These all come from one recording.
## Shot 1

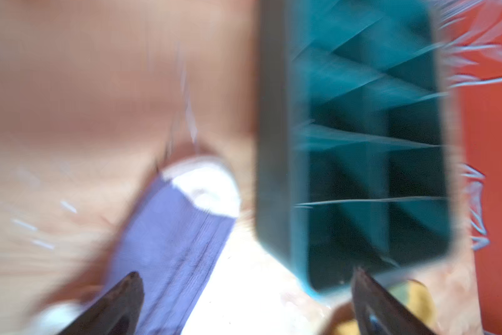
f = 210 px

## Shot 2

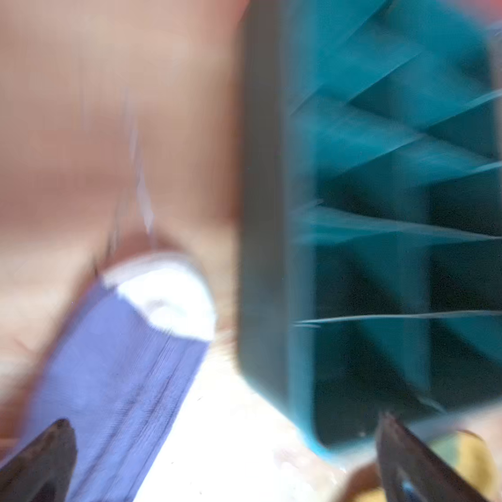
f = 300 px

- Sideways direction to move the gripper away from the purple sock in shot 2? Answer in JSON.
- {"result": "right"}
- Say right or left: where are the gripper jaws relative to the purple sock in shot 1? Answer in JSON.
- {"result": "right"}
